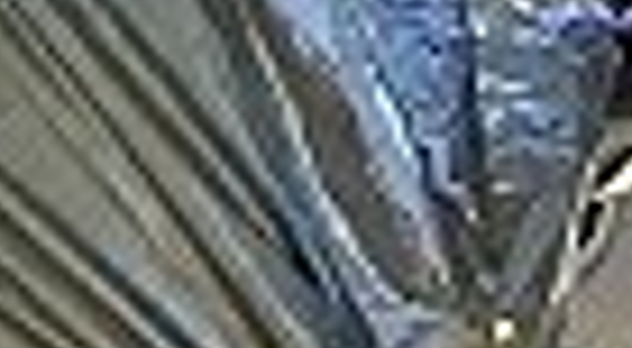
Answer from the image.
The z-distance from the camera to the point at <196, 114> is 0.13 meters.
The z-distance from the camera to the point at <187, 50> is 0.14 meters.
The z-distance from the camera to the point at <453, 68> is 0.15 meters.
